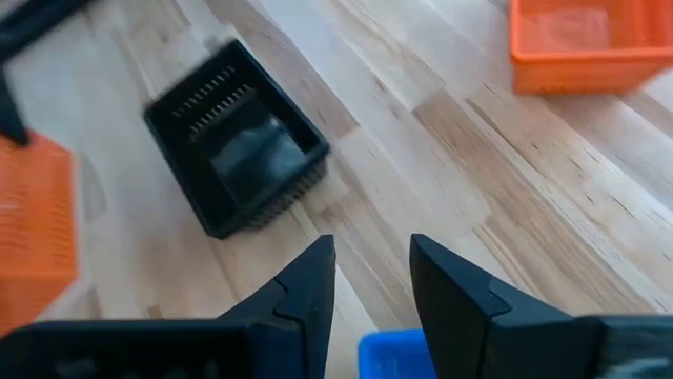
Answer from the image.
Prompt: How far forward is the orange basket @ <587, 59>, measured from the fingertips along where the gripper points? Measure in mm. No need to be exact.
Response: about 153 millimetres

Prompt: tool tip to the black basket @ <244, 147>, distance please
Measure in mm. No need to be exact.
Response: about 274 millimetres

Prompt: I need to center on the orange basket @ <587, 59>. Shift left or right?
Response: right

